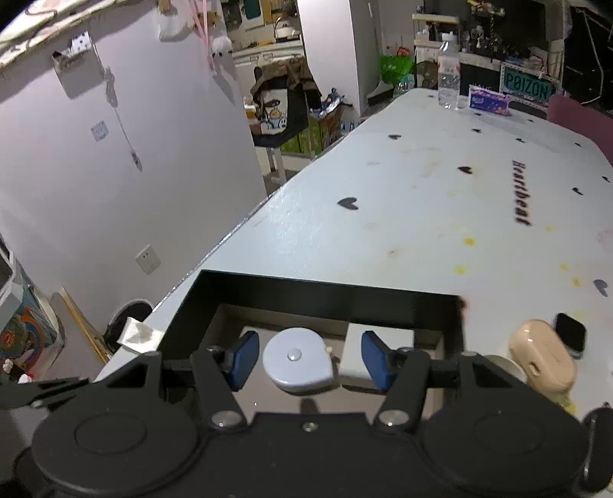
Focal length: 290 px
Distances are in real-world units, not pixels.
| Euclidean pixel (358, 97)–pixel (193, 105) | 136.8 cm |
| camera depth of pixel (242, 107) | 113.1 cm |
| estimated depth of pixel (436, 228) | 32.0 cm |
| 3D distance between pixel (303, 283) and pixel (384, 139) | 43.1 cm |
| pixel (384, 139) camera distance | 50.8 cm |
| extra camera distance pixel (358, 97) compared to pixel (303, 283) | 164.2 cm |
